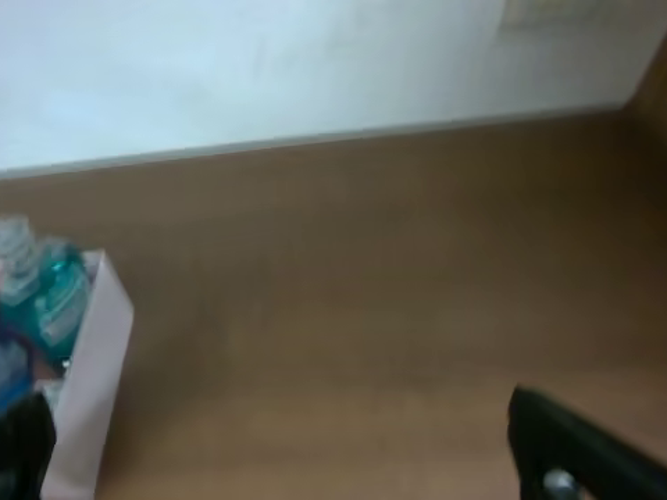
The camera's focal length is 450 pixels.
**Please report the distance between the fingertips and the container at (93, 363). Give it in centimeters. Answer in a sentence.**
From the end effector fingertips to the container at (93, 363) it is 32.9 cm.

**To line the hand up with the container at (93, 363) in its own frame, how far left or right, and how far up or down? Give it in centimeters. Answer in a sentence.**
The sideways and vertical offset from the gripper's axis to the container at (93, 363) is 15.1 cm to the left and 17.6 cm down.

